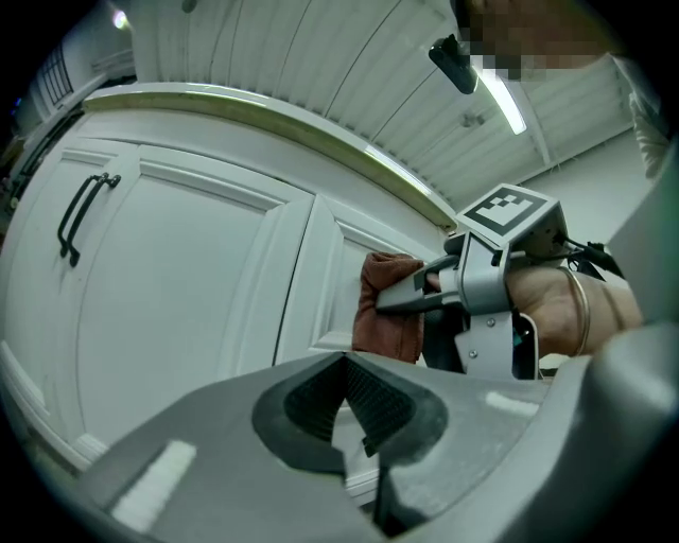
the point at column 219, row 238 depth estimate ... 14.8 centimetres.
greater camera distance (the point at column 259, row 134, the point at column 241, row 373) ... The point at column 259, row 134.
distant one of the point at column 401, row 140, the point at column 311, row 302 ... The point at column 401, row 140.
the point at column 271, row 275–the point at column 219, row 238 distance ... 7.2 centimetres.
the point at column 271, row 275 depth estimate ... 16.1 centimetres.
spatial distance the point at column 398, row 154 to the point at column 259, row 134 ... 242.4 centimetres.
range to the point at column 398, row 154 ... 188.2 centimetres.
